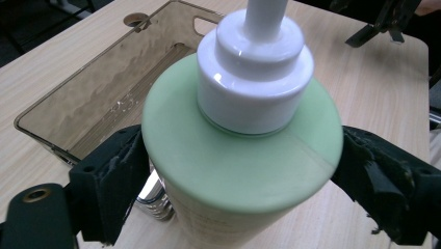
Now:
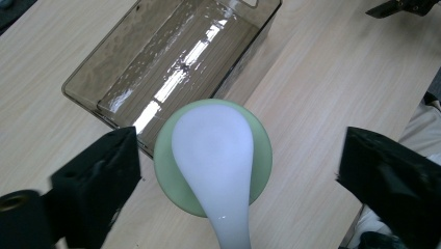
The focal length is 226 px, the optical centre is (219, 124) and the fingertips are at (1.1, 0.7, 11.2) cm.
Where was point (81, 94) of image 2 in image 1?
[43, 136]
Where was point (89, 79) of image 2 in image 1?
[58, 117]
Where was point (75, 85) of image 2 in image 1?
[36, 121]
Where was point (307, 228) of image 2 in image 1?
out of view
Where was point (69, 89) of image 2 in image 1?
[26, 124]
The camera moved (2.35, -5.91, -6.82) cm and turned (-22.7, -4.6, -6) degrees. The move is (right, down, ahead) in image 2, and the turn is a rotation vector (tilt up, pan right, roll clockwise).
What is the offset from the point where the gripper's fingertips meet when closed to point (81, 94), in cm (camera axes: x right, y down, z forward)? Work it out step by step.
Same point in image 1: (43, 136)
Lens distortion: small
Without the rotation = (43, 136) rotated by (22.7, 4.6, 6) degrees = (63, 27)
Disparity in y = 27 − 94 = -67 px
Pixels from centre = 27 − 124 = -97 px
Depth = (focal length × move down − pixels from centre × move ahead) ÷ disparity = (226 × (-5.91) − (-97) × (-6.82)) ÷ (-67) = (-1335.66 − 661.54) ÷ (-67) = -1997.2 ÷ (-67) = 29.8 cm
Right of the camera ≈ -18.3 cm
Down from the camera ≈ -3.9 cm
From the fingertips = (right, down, depth) − fingertips = (-18.3, -3.9, 29.8) − (1.1, 0.7, 11.2) = (-19.4, -4.6, 18.6) cm
If I closed now, would that point be between the fingertips? no
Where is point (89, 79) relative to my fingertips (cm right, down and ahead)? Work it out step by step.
Same point in image 1: (58, 117)
Lens distortion: small
Without the rotation = (58, 117) rotated by (22.7, 4.6, 6) degrees = (75, 7)
Disparity in y = 7 − 79 = -72 px
Pixels from centre = 7 − 124 = -117 px
Depth = (focal length × move down − pixels from centre × move ahead) ÷ disparity = (226 × (-5.91) − (-117) × (-6.82)) ÷ (-72) = (-1335.66 − 797.94) ÷ (-72) = -2133.6 ÷ (-72) = 29.6 cm
Right of the camera = (x − centre x) × depth ÷ focal length = (89 − 219) × 29.6 ÷ 226 = -17.0 cm
Down from the camera = (y − centre y) × depth ÷ focal length = (79 − 124) × 29.6 ÷ 226 = -5.9 cm
From the fingertips = (right, down, depth) − fingertips = (-17.0, -5.9, 29.6) − (1.1, 0.7, 11.2) = (-18.1, -6.6, 18.4) cm
If I closed now, would that point be between the fingertips? no
